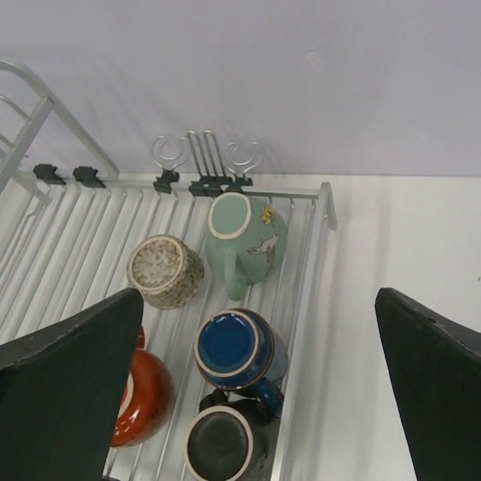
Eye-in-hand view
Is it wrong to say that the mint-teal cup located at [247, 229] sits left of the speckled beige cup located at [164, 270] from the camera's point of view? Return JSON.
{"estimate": "yes"}
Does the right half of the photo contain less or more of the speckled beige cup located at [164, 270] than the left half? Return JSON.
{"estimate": "less"}
